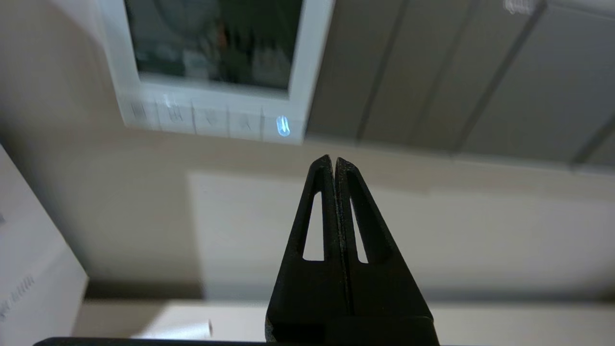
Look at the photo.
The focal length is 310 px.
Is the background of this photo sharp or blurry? Blurry
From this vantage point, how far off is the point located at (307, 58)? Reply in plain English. About 13.1 cm from the camera.
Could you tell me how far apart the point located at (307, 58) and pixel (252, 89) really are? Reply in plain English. Just about 2.8 cm.
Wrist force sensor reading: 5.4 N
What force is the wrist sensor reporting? 5.4 N
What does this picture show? A black two-fingered gripper points toward a blurry pale surface, with a white-framed dark panel bearing a small glowing blue light and some grey panels above it.
